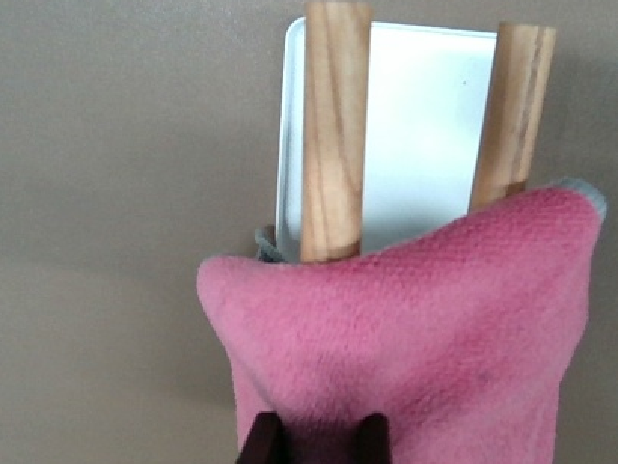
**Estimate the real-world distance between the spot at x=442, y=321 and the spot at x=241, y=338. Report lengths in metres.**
Straight line: 0.051 metres.

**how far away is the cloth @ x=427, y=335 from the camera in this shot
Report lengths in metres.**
Approximately 0.141 metres.

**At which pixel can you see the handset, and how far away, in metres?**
I can't find the handset in this picture.

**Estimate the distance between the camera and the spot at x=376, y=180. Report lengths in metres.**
Roughly 0.259 metres.

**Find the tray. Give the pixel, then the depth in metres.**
x=419, y=124, 0.250 metres

